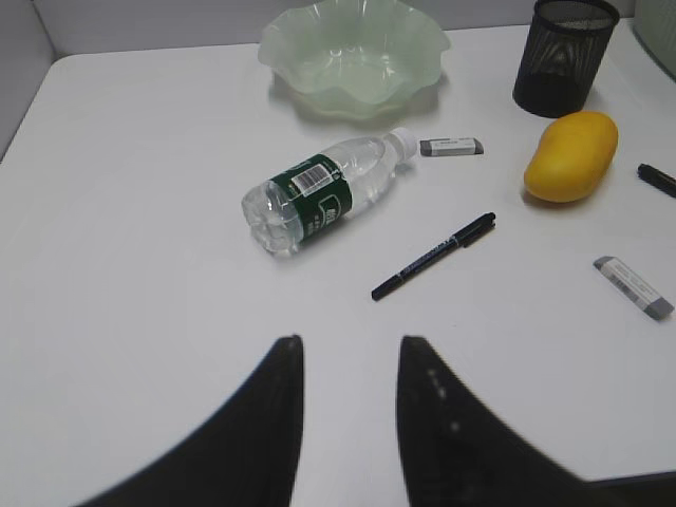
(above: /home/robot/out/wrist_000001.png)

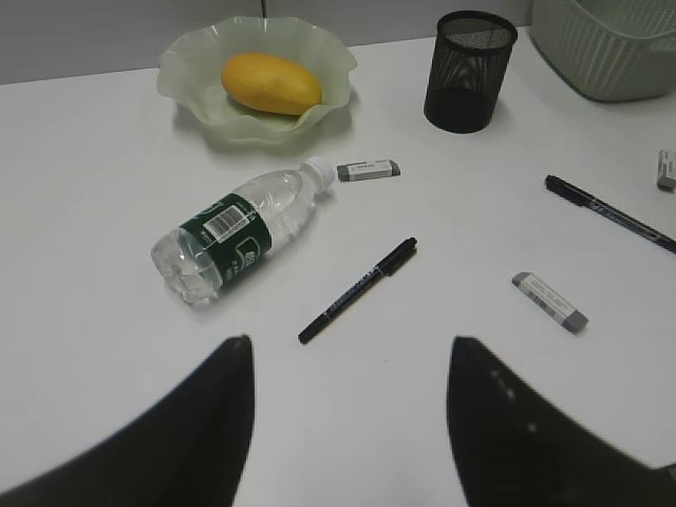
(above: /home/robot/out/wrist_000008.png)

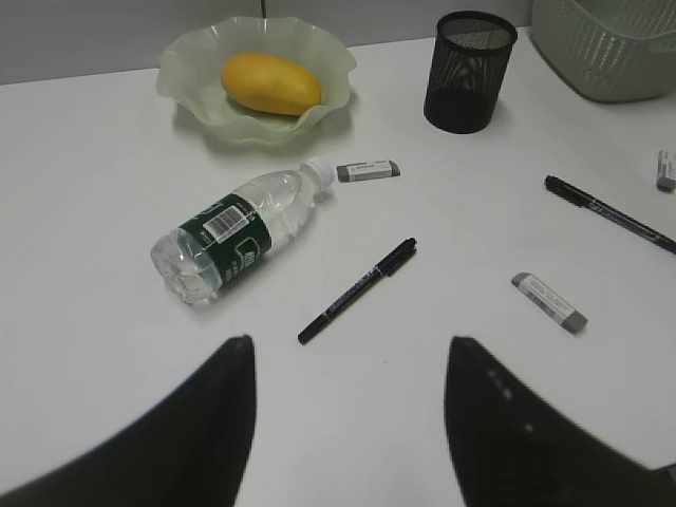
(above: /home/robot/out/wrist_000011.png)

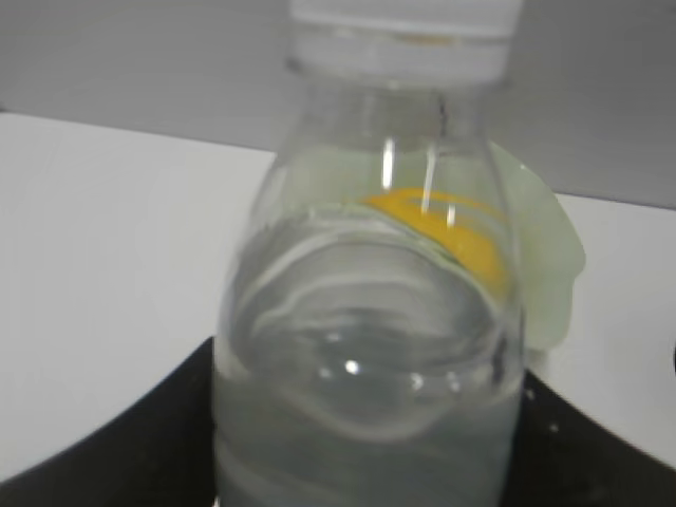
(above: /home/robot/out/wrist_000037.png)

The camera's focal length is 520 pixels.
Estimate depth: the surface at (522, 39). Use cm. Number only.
32.1

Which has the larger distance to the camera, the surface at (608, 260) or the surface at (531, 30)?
surface at (608, 260)

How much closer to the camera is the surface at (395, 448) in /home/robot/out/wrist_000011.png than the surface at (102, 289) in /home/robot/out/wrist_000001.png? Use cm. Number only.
7.6

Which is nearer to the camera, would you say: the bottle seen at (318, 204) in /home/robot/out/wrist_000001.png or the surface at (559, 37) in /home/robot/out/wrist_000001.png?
bottle seen at (318, 204) in /home/robot/out/wrist_000001.png

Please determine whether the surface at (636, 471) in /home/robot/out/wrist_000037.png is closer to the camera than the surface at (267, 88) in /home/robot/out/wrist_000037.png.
yes

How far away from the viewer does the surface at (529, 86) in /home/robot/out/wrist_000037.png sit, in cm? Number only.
35.5

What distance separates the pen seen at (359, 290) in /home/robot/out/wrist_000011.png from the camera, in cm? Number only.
42.3

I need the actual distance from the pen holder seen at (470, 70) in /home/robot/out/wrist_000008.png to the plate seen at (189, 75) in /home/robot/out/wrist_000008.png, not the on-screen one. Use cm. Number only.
30.1

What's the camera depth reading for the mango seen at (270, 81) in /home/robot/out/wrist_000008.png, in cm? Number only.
54.3

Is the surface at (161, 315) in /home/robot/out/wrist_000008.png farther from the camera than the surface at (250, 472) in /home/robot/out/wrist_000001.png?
yes

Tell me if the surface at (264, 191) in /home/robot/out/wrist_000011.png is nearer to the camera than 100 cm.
yes

